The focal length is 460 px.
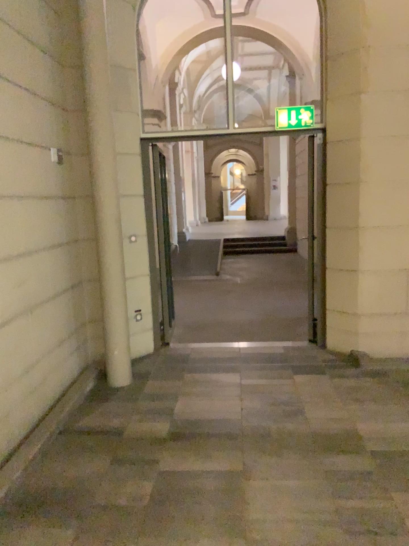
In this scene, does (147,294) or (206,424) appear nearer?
(206,424)

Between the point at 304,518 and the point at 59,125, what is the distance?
337 cm

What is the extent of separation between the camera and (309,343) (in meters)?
4.66

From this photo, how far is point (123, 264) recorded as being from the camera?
391 centimetres

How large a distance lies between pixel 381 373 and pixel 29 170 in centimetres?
323

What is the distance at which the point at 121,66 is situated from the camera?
3.65 m

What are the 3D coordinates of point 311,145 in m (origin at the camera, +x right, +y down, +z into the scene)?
(1.07, -1.21, 4.54)

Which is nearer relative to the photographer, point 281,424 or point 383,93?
point 281,424

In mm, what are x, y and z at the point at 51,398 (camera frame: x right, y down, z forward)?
(-1165, 1006, 3482)

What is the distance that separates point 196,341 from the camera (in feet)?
16.2

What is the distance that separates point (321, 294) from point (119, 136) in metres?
2.43

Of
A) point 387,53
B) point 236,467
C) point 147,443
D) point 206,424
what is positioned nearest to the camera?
point 236,467

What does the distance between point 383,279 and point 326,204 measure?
34.4 inches

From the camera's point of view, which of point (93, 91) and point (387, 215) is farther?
point (387, 215)

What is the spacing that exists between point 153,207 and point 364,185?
80.9 inches

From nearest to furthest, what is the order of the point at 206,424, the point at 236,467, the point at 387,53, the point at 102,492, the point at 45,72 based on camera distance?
the point at 102,492 → the point at 236,467 → the point at 206,424 → the point at 45,72 → the point at 387,53

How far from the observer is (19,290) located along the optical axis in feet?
10.1

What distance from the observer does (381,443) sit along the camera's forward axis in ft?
9.22

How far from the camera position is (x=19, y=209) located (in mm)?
3105

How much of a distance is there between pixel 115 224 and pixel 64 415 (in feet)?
4.97

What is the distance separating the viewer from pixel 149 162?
15.0 feet

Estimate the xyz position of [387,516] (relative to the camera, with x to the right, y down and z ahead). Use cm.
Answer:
(88, 120, 219)

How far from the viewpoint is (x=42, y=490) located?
8.17 ft
